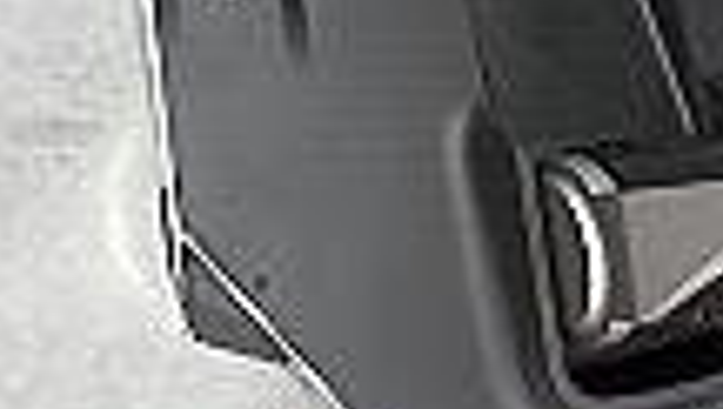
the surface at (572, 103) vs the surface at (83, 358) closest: The surface at (572, 103)
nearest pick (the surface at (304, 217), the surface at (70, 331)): The surface at (304, 217)
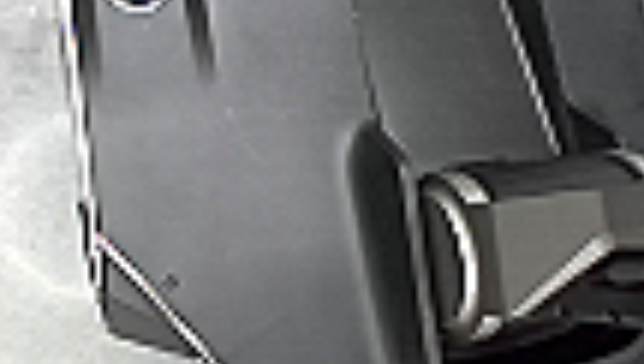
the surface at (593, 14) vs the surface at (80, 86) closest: The surface at (80, 86)
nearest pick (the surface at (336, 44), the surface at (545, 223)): The surface at (545, 223)
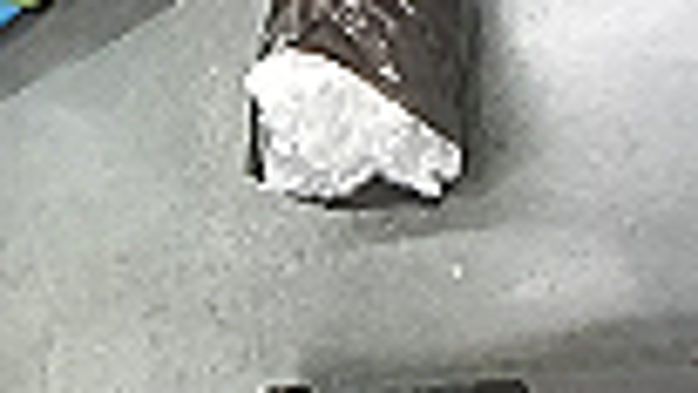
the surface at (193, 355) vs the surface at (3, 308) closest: The surface at (193, 355)
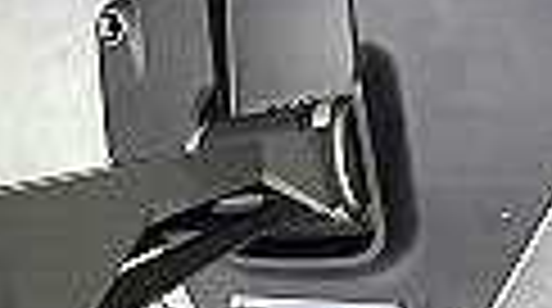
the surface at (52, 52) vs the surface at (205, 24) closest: The surface at (205, 24)
